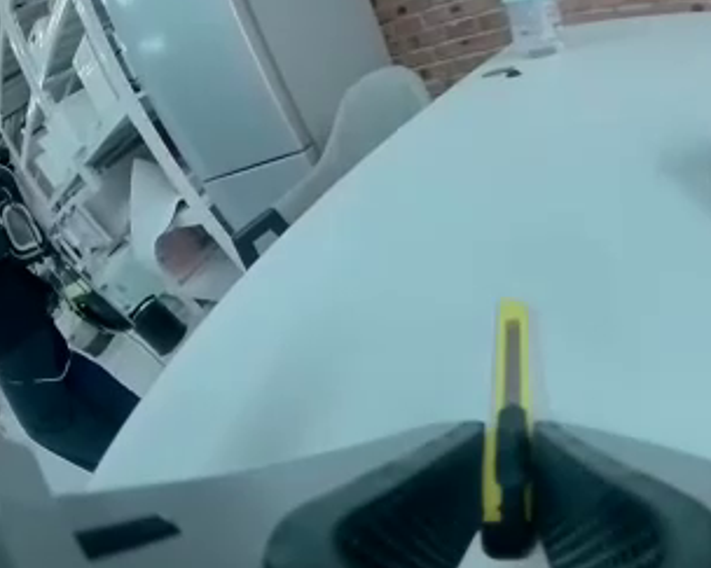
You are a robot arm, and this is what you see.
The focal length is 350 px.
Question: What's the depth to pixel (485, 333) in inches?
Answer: About 5.9 inches

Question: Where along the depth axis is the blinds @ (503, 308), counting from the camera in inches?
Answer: No blinds in view

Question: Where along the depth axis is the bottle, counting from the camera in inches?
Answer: About 17.0 inches

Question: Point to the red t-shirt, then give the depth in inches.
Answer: Not in the image

